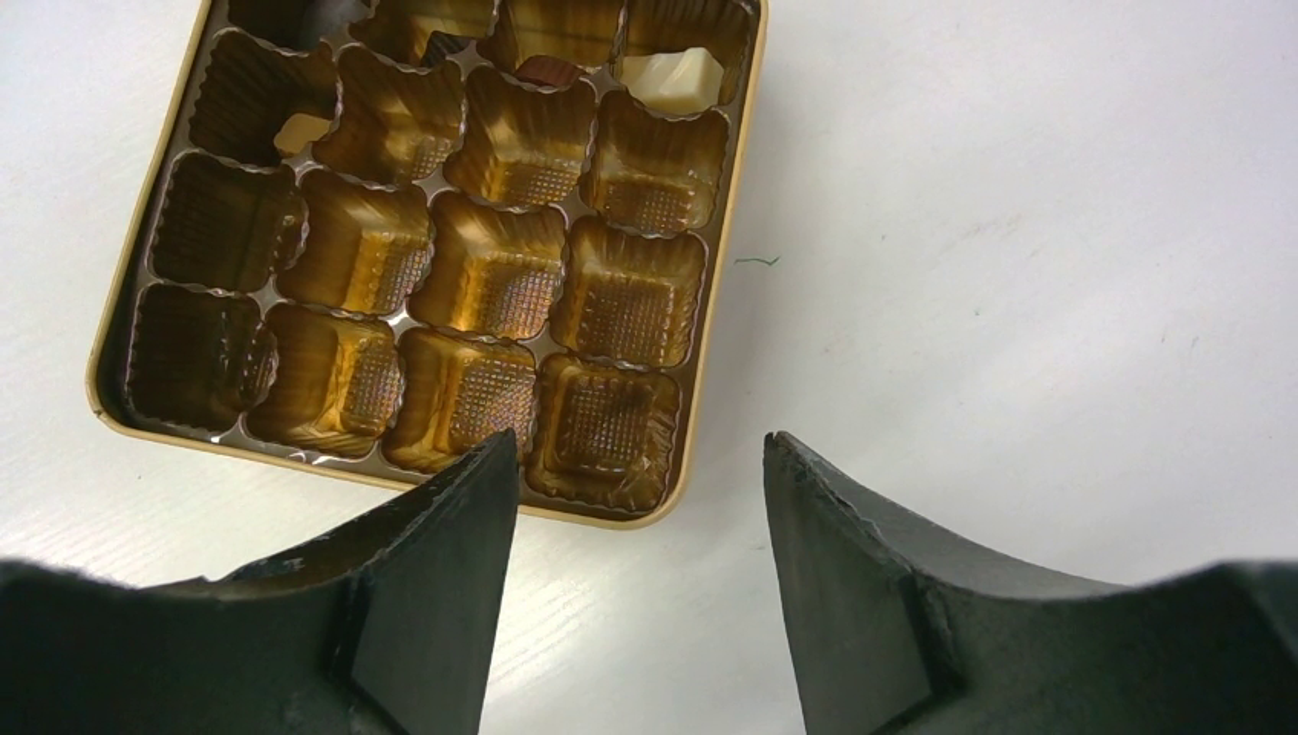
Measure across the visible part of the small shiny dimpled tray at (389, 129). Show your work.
Physical size ≈ 17.7 cm
Edges: (153, 169), (718, 269)
Size in pixels = √((718 − 153)² + (269 − 169)²) = 574 px
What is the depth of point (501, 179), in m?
0.25
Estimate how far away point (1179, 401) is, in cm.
24.0
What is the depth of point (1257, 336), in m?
0.24
